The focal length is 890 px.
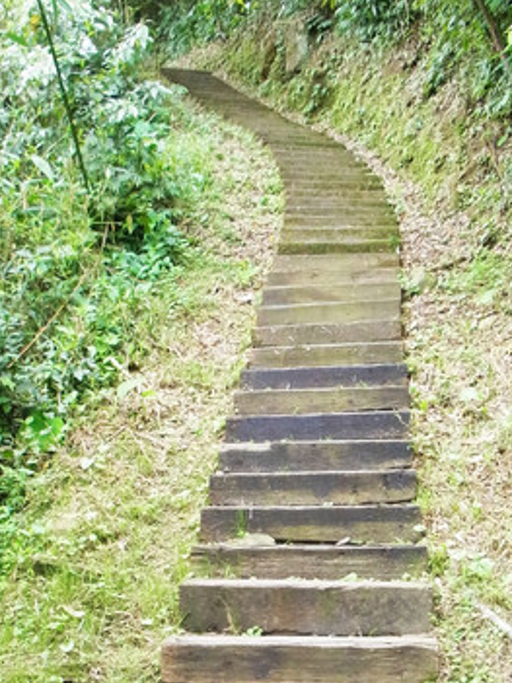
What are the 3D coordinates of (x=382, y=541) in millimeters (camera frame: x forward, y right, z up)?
(4357, 640, -1013)

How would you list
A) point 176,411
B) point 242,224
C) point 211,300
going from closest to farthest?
point 176,411, point 211,300, point 242,224

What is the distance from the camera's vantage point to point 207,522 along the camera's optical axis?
4.64 meters

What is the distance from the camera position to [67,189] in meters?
7.29

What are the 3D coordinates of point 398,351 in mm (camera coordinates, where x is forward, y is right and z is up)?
(5819, 932, -75)

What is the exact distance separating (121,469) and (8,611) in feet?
4.21

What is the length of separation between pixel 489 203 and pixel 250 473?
343cm

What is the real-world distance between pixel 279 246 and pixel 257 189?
1692mm

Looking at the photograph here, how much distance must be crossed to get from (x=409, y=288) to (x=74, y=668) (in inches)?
156

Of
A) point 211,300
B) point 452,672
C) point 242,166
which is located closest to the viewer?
point 452,672

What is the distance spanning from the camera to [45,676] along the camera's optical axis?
3671mm

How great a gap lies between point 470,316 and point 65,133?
12.5ft

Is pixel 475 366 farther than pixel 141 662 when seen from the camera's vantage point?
Yes

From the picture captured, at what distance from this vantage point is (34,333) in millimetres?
6106

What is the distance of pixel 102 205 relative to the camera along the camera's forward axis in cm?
755

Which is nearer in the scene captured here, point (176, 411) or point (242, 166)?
point (176, 411)

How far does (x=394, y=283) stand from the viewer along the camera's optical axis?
22.0ft

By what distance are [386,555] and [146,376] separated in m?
2.52

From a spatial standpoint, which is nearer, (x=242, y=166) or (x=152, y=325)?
(x=152, y=325)

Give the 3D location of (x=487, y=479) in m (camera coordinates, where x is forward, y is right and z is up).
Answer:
(4.56, 1.22, -0.73)

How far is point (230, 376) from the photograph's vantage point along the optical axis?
6.04 m

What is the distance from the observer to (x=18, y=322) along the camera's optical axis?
602 centimetres

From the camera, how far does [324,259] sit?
744cm
